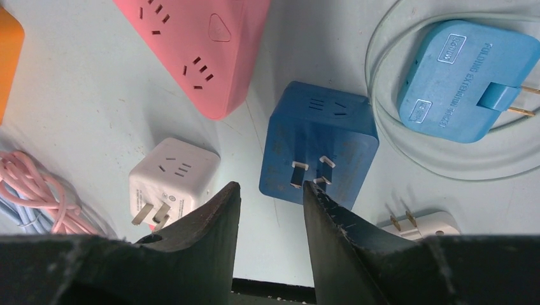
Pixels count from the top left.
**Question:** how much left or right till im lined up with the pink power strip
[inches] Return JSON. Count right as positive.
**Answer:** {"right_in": -1.6}

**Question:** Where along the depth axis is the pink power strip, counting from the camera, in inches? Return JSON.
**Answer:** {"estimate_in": 6.3}

